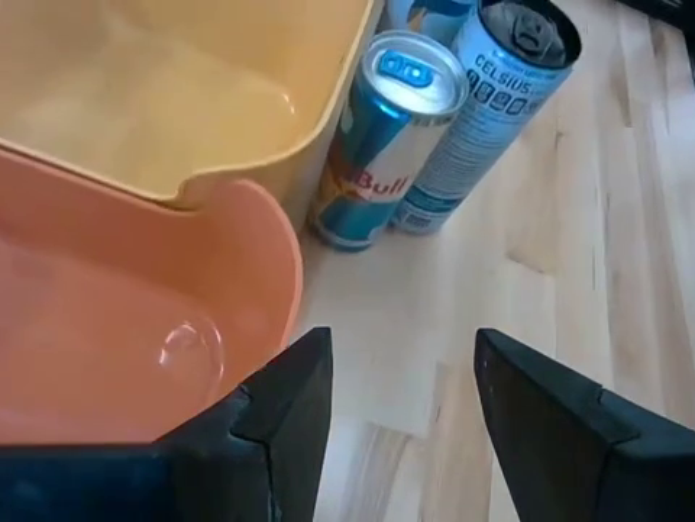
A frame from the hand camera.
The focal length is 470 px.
Say the depth of pixel (x=506, y=180). Measure in cm.
Answer:
38.2 centimetres
Say the depth of pixel (x=173, y=395). Measure in cm.
Answer:
24.9 centimetres
Say the depth of pixel (x=558, y=408). Measure in cm.
Answer:
6.8 centimetres
Say the depth of pixel (x=605, y=97). Measure in cm.
Answer:
47.1 centimetres
